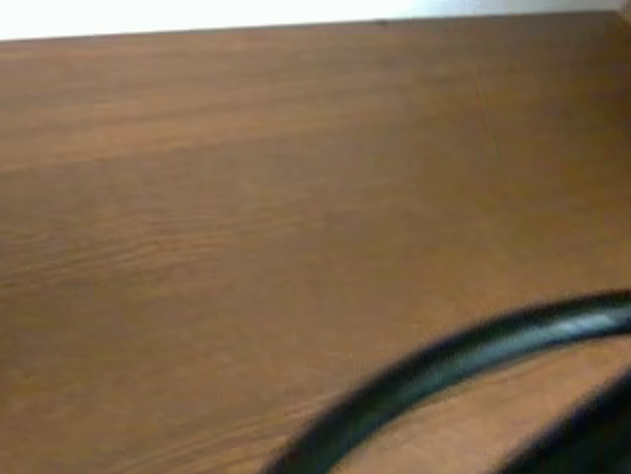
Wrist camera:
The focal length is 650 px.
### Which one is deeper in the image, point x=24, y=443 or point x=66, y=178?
point x=66, y=178

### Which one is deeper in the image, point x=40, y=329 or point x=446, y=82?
point x=446, y=82

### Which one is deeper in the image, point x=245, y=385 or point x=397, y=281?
point x=397, y=281

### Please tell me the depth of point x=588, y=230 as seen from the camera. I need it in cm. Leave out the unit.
66.9

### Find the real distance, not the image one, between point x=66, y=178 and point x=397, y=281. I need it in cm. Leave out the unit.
27.3

